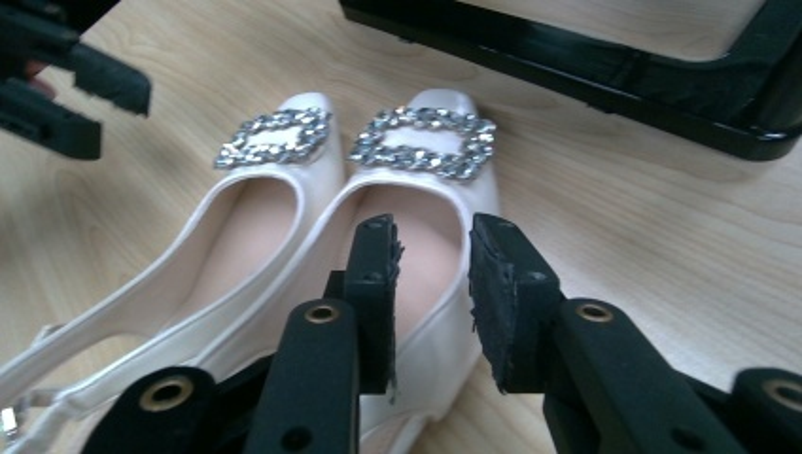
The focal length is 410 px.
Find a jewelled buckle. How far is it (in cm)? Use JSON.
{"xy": [454, 165], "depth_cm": 15.8}
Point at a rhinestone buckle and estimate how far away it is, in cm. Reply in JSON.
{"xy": [241, 154], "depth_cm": 19.6}
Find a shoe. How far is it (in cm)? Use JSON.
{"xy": [231, 250], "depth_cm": 21.8}
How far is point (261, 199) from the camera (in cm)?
22.3
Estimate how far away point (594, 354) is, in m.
0.06
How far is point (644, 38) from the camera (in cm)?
20.7
